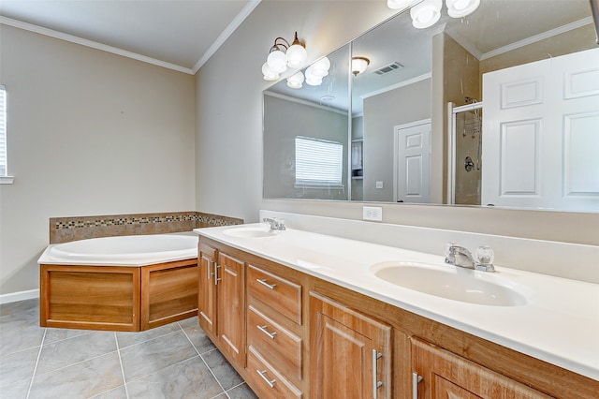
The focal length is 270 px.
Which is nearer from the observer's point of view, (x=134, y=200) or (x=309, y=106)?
(x=309, y=106)

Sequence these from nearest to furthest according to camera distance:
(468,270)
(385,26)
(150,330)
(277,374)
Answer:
(468,270) → (277,374) → (385,26) → (150,330)

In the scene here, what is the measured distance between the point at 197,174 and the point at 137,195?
2.62ft

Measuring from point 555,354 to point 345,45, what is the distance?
177 cm

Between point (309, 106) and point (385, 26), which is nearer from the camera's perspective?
point (385, 26)

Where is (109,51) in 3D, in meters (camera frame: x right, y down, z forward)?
(-2.26, -1.76, 3.23)

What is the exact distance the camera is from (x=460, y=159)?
121 centimetres

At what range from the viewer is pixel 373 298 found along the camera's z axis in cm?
80

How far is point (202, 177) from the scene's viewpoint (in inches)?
146

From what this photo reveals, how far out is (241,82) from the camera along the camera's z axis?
277 cm

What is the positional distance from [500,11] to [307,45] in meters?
1.23

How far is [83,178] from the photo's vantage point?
3121mm

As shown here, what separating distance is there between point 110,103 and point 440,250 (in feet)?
12.5

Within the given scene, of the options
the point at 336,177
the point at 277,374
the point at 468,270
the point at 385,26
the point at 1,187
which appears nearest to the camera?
the point at 468,270

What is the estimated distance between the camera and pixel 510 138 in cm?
106

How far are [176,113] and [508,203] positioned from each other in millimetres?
3882

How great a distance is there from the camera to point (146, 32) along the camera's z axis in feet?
9.59

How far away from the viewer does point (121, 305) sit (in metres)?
2.20

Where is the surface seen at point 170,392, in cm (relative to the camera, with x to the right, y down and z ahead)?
(-71, 107, 151)

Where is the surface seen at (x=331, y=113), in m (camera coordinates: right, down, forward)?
(0.23, -0.60, 1.90)

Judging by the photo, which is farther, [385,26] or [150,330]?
[150,330]

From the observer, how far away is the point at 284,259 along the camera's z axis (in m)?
1.14

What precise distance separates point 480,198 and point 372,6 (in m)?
1.23
